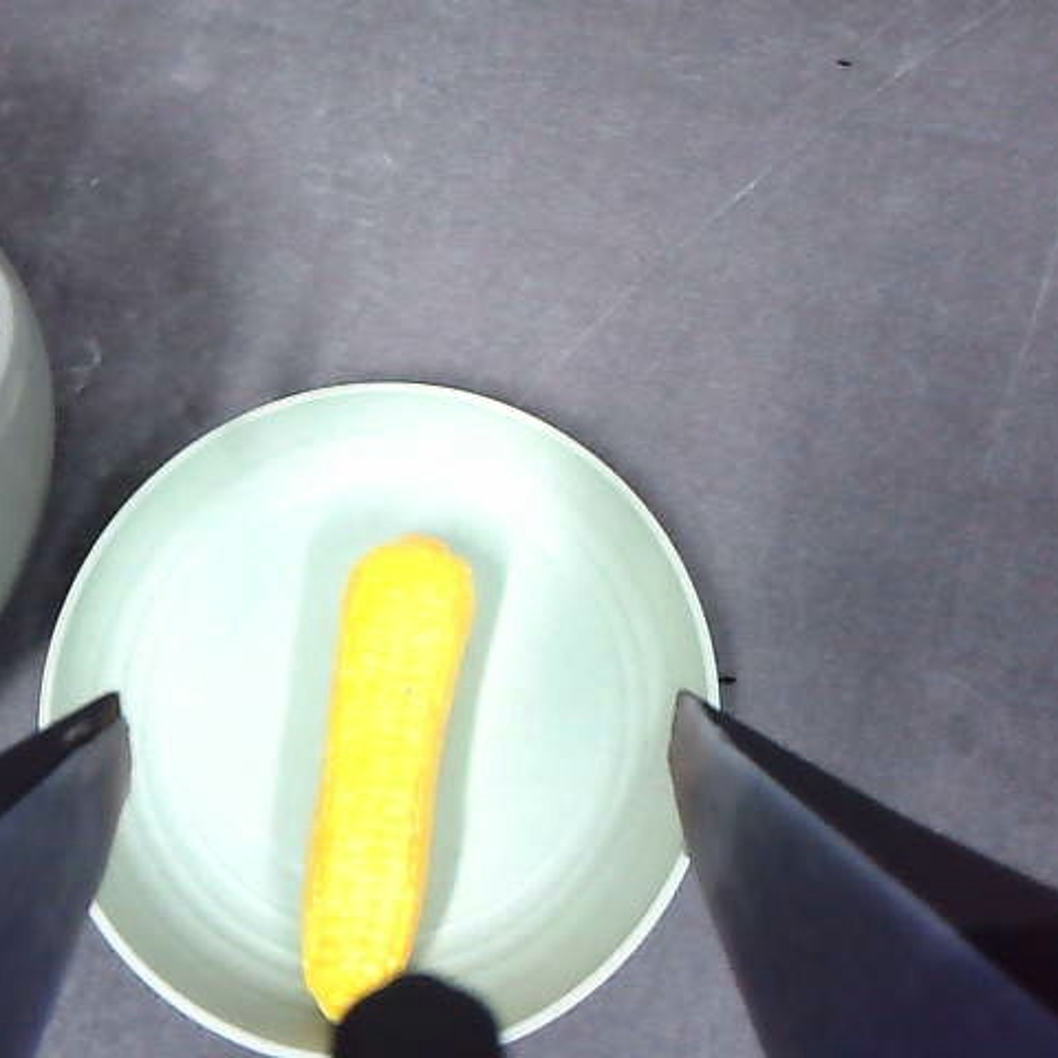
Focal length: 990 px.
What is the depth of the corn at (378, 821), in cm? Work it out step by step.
True size: about 12.8 cm
Edge pixels: (353, 1002), (418, 537)
Size in pixels = sqrt((418 - 353)^2 + (1002 - 537)^2) = 470 px
Depth = focal length * true size / size in pixels = 990 * 12.8 / 470 = 27.0 cm
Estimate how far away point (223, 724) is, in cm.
31.6
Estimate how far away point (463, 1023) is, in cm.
27.5
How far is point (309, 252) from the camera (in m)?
0.374
